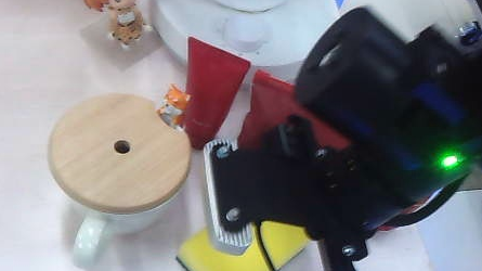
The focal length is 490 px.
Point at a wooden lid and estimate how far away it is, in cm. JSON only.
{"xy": [117, 159], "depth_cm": 36.8}
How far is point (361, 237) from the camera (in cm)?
33.4
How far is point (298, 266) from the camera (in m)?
0.46
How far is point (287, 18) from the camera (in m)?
0.54
